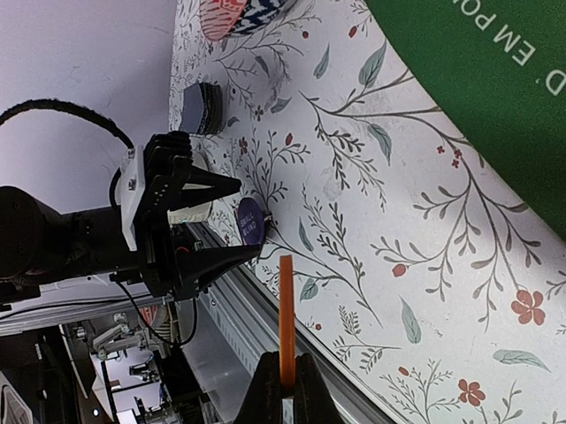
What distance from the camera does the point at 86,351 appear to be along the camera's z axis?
85.8cm

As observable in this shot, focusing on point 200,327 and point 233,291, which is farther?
point 200,327

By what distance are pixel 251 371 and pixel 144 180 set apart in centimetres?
32.7

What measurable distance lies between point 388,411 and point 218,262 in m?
0.176

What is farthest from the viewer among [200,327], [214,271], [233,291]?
[200,327]

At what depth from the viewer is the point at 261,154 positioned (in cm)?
27.7

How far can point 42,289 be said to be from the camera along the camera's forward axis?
0.575m

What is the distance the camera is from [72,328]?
0.786m

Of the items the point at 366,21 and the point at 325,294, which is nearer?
the point at 366,21

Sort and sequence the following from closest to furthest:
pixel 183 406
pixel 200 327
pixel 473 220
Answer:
pixel 473 220 → pixel 200 327 → pixel 183 406

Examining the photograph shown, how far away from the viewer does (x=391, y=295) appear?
17.1cm

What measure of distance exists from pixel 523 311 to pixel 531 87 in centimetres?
9.8

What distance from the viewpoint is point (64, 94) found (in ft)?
1.573

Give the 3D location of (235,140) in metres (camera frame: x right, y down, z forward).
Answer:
(-0.053, -0.075, 0.318)

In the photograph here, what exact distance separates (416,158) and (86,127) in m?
0.645

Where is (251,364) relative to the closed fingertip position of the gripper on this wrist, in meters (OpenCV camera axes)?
(-0.047, 0.159, 0.283)

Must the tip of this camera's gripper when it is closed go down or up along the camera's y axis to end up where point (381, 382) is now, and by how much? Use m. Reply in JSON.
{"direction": "down", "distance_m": 0.070}

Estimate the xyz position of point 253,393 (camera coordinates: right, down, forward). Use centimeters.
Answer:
(-0.8, 4.7, 6.8)

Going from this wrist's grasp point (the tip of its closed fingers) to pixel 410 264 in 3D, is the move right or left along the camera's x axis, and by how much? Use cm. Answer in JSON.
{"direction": "right", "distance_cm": 6.9}

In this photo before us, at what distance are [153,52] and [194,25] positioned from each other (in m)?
0.213

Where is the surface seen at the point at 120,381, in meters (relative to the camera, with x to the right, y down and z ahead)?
(-2.077, 2.166, 3.013)

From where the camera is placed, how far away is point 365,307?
190 mm

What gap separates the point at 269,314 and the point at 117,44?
602 mm

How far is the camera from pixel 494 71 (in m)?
0.099

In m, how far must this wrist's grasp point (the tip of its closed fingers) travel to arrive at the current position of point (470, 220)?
0.103

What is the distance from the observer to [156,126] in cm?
62.2

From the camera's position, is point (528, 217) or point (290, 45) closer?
point (528, 217)
